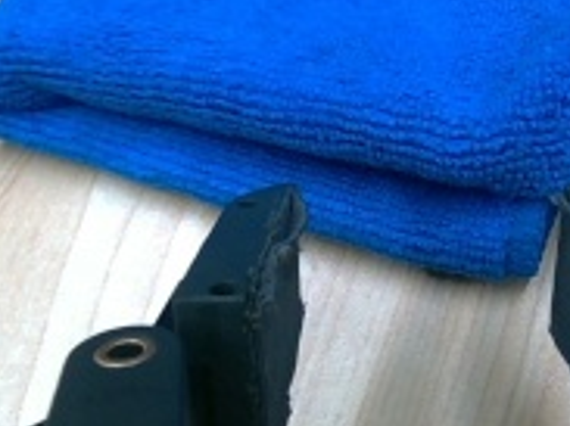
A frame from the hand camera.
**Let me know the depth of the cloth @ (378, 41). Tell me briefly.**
From where the picture was taken, the cloth @ (378, 41) is about 13.5 cm away.

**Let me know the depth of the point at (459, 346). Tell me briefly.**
From where the picture was taken, the point at (459, 346) is about 12.2 cm away.

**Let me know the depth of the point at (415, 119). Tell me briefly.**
From where the picture was taken, the point at (415, 119) is about 12.0 cm away.

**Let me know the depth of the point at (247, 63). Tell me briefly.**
From where the picture was taken, the point at (247, 63) is about 13.5 cm away.

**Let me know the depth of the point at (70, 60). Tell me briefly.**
From where the picture was taken, the point at (70, 60) is about 14.6 cm away.

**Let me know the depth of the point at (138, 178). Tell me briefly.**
From where the picture was taken, the point at (138, 178) is about 15.3 cm away.

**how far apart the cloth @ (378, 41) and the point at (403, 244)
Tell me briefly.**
Taking depth into account, the cloth @ (378, 41) and the point at (403, 244) are 4.1 cm apart.

